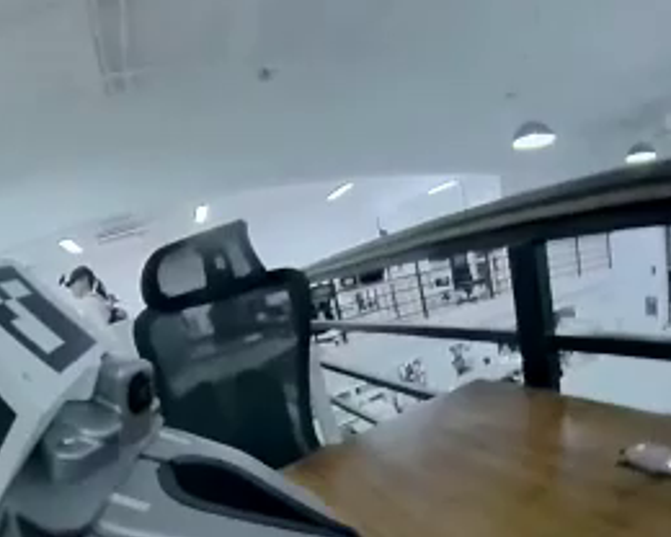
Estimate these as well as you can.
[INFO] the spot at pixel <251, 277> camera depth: 3.5 feet
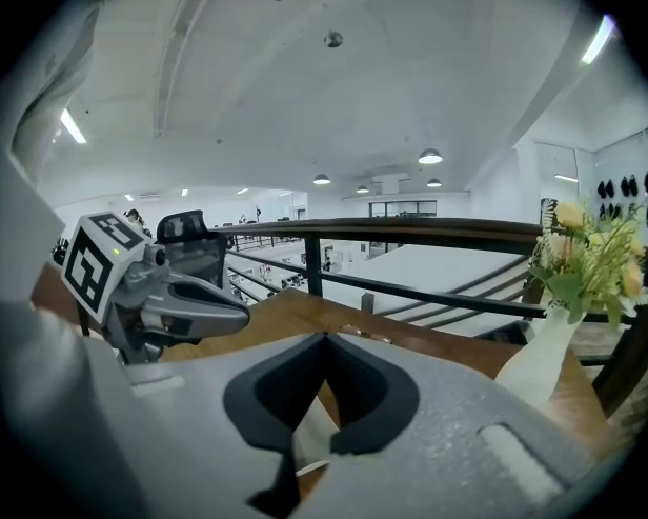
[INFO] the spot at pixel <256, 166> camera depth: 12.5 feet
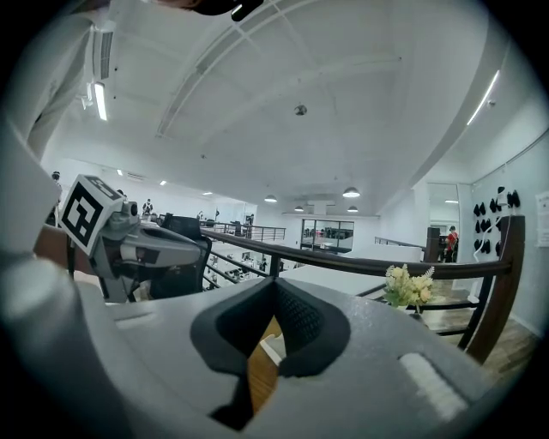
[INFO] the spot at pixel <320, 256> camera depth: 2.3 feet
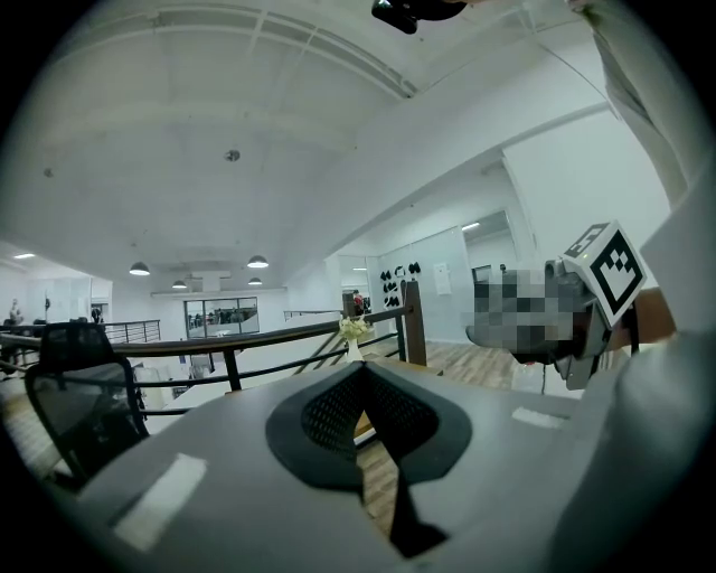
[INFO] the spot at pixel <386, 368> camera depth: 0.3 feet
